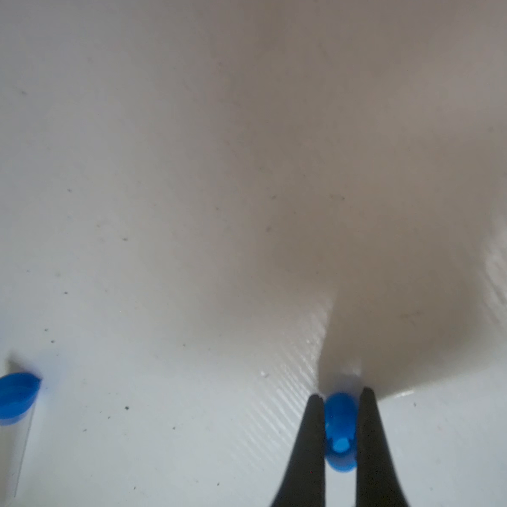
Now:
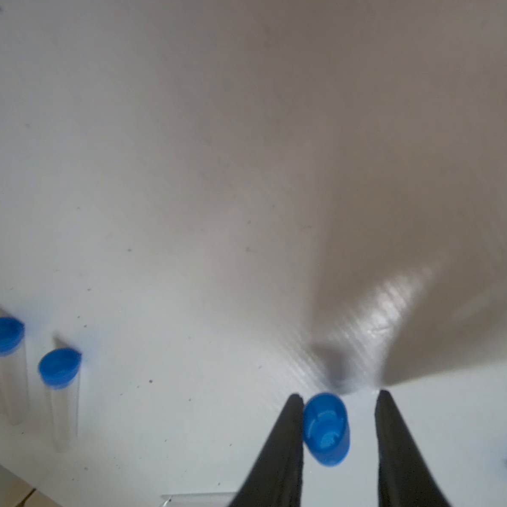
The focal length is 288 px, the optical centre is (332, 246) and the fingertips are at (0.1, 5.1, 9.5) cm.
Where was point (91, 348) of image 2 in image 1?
[55, 371]
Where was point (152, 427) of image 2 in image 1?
[120, 469]
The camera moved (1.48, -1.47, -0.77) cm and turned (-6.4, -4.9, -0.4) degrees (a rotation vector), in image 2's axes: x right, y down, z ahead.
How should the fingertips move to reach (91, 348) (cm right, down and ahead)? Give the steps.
In image 1: (55, 371)
Lens distortion: small
Without the rotation = (55, 371) rotated by (6.4, 4.9, 0.4) degrees = (107, 325)
Disparity in y = 325 - 348 = -23 px
Pixels from centre = 325 - 246 = 79 px
Depth = (focal length * move down - pixels from centre * move ahead) / disparity = (288 * (-1.47) - 79 * (-0.77)) / (-23) = (-423.36 - (-60.83)) / (-23) = -362.53 / (-23) = 15.8 cm
Right of the camera: about -13.3 cm
Down from the camera: about 5.2 cm
Offset = (right, down, depth) - fingertips = (-13.3, 5.2, 15.8) - (0.1, 5.1, 9.5) = (-13.4, 0.1, 6.3) cm
Between the fingers? no
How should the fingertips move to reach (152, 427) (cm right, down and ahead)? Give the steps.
In image 1: (120, 469)
Lens distortion: small
Without the rotation = (120, 469) rotated by (6.4, 4.9, 0.4) degrees = (168, 410)
Disparity in y = 410 - 427 = -17 px
Pixels from centre = 410 - 246 = 164 px
Depth = (focal length * move down - pixels from centre * move ahead) / disparity = (288 * (-1.47) - 164 * (-0.77)) / (-17) = (-423.36 - (-126.28)) / (-17) = -297.08 / (-17) = 17.5 cm
Right of the camera: about -11.0 cm
Down from the camera: about 10.3 cm
Offset = (right, down, depth) - fingertips = (-11.0, 10.3, 17.5) - (0.1, 5.1, 9.5) = (-11.1, 5.2, 8.0) cm
Between the fingers? no
